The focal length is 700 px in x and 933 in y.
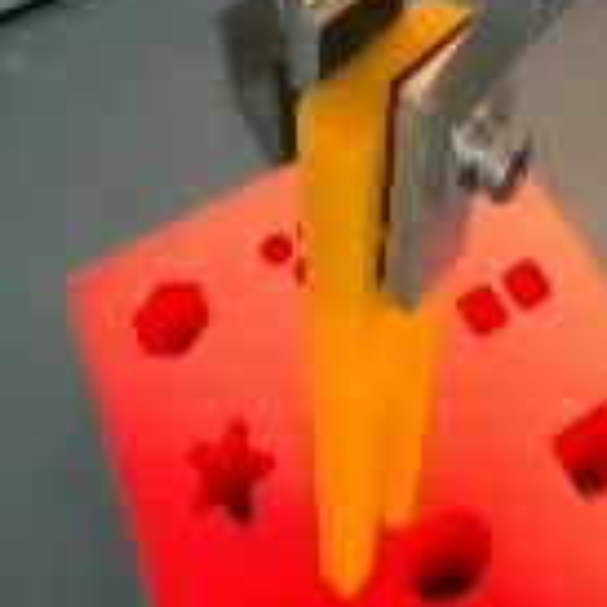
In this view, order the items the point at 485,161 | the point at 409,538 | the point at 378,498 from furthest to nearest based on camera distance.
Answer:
the point at 409,538
the point at 378,498
the point at 485,161

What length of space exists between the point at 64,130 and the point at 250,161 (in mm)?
131

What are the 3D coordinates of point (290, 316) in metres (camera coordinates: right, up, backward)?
(-0.006, -0.005, -0.326)

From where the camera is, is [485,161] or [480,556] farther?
[480,556]

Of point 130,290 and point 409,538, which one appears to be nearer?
point 409,538

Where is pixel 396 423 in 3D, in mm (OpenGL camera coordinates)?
(27, -26, -195)

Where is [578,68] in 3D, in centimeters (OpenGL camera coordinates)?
(18.6, 11.9, -46.7)

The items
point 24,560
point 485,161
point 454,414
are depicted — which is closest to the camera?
point 485,161

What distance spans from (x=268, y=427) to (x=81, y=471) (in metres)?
0.115

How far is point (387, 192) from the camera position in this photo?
0.131 m

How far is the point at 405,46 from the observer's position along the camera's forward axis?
13.3 centimetres

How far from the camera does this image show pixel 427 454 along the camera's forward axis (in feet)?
0.939

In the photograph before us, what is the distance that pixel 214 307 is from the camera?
332 mm

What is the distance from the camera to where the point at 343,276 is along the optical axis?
14.0 centimetres

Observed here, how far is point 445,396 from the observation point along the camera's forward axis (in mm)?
298

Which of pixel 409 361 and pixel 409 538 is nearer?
pixel 409 361

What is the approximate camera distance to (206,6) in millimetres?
533

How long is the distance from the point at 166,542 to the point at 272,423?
0.058 m

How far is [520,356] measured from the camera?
305 mm

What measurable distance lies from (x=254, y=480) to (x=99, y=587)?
0.289 ft

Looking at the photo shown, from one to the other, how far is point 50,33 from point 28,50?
0.066ft

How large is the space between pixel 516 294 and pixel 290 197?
0.120 meters

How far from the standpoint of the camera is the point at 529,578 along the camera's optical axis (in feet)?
0.846
